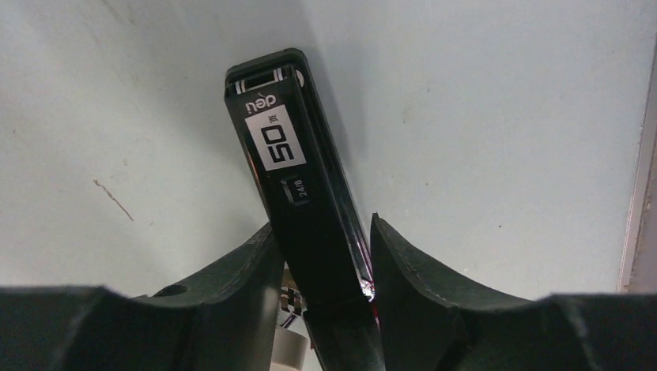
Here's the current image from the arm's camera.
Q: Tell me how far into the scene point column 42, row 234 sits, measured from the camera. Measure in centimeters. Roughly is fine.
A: 17
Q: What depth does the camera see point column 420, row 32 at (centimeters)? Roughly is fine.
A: 13
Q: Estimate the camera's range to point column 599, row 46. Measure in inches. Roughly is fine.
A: 5
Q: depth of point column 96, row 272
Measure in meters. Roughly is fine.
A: 0.18
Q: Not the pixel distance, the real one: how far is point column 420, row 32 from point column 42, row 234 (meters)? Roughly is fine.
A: 0.20
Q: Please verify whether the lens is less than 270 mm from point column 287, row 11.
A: Yes.
